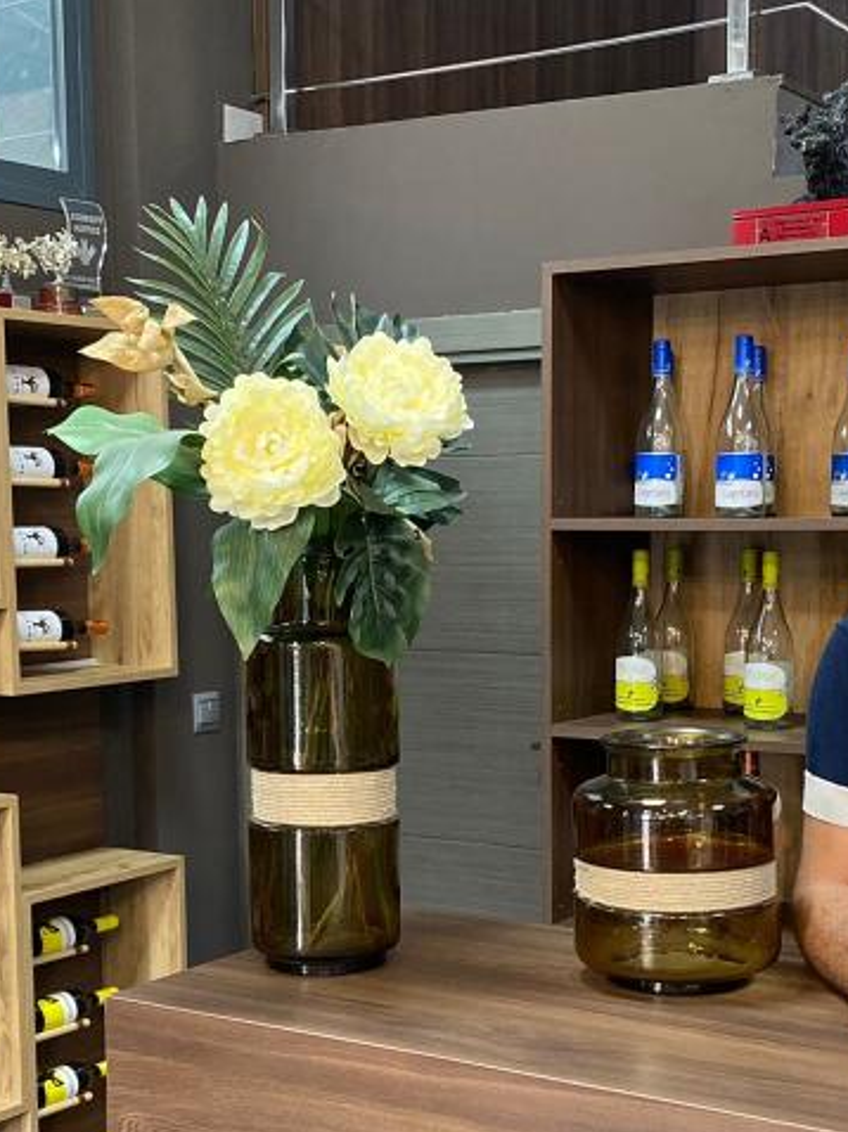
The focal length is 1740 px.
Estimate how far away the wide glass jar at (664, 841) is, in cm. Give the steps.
Edge pixels: (672, 721), (672, 994)
Physical size ≈ 24.6 cm
Apparent size = 994 - 721 = 273 px
Distance = focal length · physical size / apparent size = 1740 · 24.6 / 273 = 156.8 cm
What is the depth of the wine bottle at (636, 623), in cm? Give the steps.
Edge pixels: (637, 549), (636, 718)
Physical size ≈ 32.3 cm
Apparent size = √((637 - 636)² + (718 - 549)²) = 169 px
Distance = focal length · physical size / apparent size = 1740 · 32.3 / 169 = 332.6 cm
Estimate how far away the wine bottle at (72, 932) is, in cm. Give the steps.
Edge pixels: (33, 938), (118, 930)
Physical size ≈ 18.4 cm
Apparent size = √((118 - 33)² + (938 - 930)²) = 85 px
Distance = focal length · physical size / apparent size = 1740 · 18.4 / 85 = 376.7 cm
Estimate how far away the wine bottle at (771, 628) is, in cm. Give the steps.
Edge pixels: (776, 551), (764, 727)
Physical size ≈ 32.5 cm
Apparent size = √((776 - 764)² + (727 - 551)²) = 176 px
Distance = focal length · physical size / apparent size = 1740 · 32.5 / 176 = 321.3 cm
